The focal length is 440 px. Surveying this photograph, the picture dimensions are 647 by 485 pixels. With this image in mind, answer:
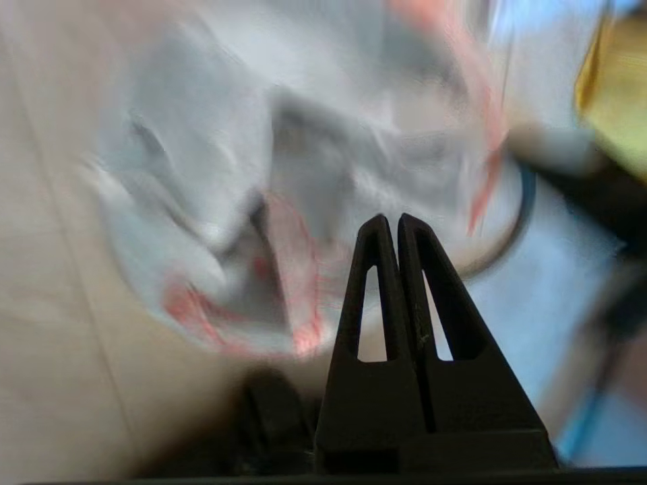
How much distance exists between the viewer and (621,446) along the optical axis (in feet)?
3.828

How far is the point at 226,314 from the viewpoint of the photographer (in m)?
0.309

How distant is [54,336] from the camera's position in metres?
0.546

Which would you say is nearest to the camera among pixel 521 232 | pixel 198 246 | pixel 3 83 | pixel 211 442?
pixel 198 246

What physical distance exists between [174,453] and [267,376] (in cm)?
19.8

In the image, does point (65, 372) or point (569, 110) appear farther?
point (569, 110)

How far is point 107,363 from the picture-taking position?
1.929 feet

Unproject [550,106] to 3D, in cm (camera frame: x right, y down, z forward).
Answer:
(36.1, -21.6, 66.7)

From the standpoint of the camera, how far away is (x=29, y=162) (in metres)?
0.461

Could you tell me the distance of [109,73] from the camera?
0.453 metres

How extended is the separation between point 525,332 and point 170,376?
29.49 inches

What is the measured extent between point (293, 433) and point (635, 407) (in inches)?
40.79

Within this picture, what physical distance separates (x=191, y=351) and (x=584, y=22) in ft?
2.450

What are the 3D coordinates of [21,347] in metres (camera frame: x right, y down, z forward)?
(-0.353, 0.124, 0.537)

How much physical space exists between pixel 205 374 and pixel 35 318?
0.757 ft

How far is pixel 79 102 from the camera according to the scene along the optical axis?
456 millimetres

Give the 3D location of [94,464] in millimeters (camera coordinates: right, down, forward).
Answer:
(-328, 320, 648)

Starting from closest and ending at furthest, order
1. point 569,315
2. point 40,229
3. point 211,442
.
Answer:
point 40,229 → point 211,442 → point 569,315

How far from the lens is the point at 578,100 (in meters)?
0.673

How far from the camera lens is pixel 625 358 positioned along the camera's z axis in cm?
111.5

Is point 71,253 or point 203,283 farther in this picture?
point 71,253

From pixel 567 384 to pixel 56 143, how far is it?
4.197 ft
